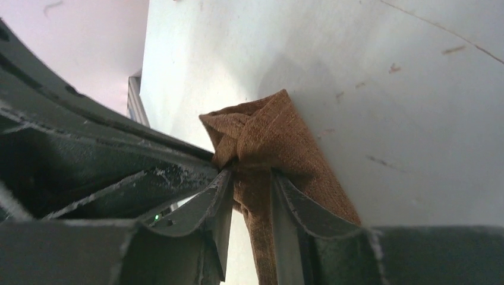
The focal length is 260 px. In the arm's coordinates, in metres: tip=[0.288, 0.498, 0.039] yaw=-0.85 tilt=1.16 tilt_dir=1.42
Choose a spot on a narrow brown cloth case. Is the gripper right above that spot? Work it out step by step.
Narrow brown cloth case: at (260, 133)
Going straight down, the gripper lands at: (251, 171)
Error right in the picture ≈ 0.020 m
Error up in the picture ≈ 0.024 m
Picture right, in the arm's axes = (cos(yaw), sin(yaw)) = (cos(-0.85), sin(-0.85)) = (0.660, -0.751)
Picture up, in the arm's axes = (-sin(yaw), cos(yaw)) = (0.751, 0.660)
Move = error right * picture right + error up * picture up = 0.020 * (0.660, -0.751) + 0.024 * (0.751, 0.660) = (0.031, 0.001) m
Target = tip + move = (0.288, 0.498) + (0.031, 0.001) = (0.319, 0.499) m
Distance to move = sqrt(0.031^2 + 0.001^2) = 0.031 m
Lined up (within 0.02 m)? 0.031 >= 0.02, so no
